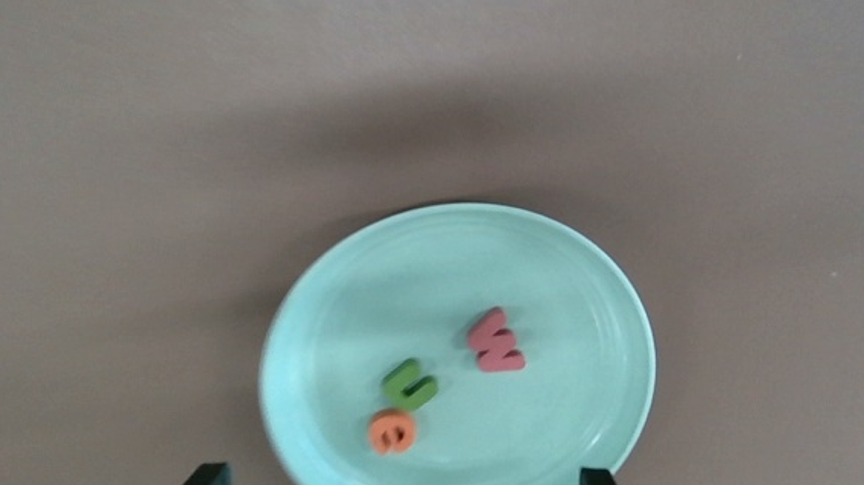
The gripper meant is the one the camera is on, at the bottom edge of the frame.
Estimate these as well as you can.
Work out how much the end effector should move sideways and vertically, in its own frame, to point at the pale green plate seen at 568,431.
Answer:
Right by 78 mm / down by 50 mm.
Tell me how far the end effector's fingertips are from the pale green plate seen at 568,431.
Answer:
About 181 mm.
